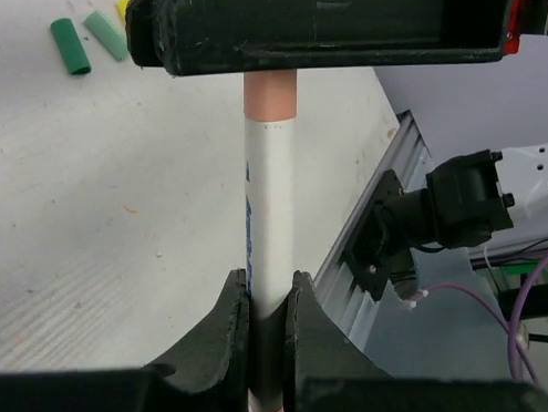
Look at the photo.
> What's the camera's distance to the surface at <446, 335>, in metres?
Along the camera's viewing axis, the surface at <446, 335> is 0.591 metres out.
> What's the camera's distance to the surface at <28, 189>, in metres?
Along the camera's viewing axis, the surface at <28, 189> is 0.224 metres out.
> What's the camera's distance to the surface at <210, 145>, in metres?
Along the camera's viewing axis, the surface at <210, 145> is 0.335 metres out.
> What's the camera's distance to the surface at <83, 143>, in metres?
Along the camera's viewing axis, the surface at <83, 143> is 0.254 metres out.
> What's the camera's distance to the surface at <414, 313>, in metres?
Along the camera's viewing axis, the surface at <414, 313> is 0.526 metres out.
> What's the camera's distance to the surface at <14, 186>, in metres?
Along the camera's viewing axis, the surface at <14, 186> is 0.220 metres out.
